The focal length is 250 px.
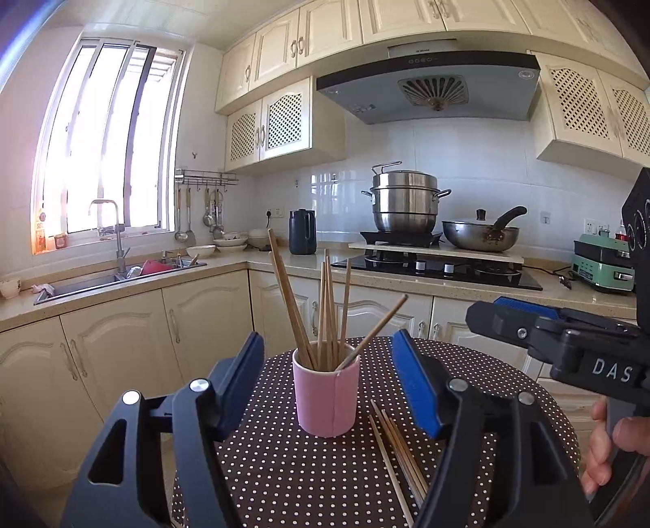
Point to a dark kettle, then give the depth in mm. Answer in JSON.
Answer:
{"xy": [303, 232], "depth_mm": 1246}

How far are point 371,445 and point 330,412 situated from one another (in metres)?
0.072

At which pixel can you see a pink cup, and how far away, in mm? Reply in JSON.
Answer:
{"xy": [326, 400], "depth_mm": 261}

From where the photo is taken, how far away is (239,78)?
117.4 centimetres

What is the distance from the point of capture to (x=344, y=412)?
27.4 cm

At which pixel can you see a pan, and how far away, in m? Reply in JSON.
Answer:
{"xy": [482, 234], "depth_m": 0.705}

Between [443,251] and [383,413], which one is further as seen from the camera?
[443,251]

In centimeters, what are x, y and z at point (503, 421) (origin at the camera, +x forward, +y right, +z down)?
(5.5, 5.8, 4.9)

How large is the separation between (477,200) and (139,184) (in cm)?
187.7

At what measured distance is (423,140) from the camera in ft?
3.630

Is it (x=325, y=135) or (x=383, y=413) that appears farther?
(x=325, y=135)

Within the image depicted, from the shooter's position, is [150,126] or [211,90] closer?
[150,126]

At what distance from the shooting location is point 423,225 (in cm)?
90.5

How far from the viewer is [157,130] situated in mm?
1138

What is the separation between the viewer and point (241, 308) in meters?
1.109

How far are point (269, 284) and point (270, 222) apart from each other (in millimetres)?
879

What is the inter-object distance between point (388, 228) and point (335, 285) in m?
0.309

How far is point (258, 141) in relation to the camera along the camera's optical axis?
131.8 centimetres

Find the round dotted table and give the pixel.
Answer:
[467, 378]

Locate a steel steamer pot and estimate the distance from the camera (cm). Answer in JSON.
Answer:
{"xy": [406, 203], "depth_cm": 88.8}

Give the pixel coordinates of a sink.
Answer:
[122, 276]

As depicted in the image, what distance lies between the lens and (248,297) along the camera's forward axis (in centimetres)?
114.6

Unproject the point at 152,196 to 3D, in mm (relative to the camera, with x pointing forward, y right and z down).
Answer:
(1224, -1074, -465)
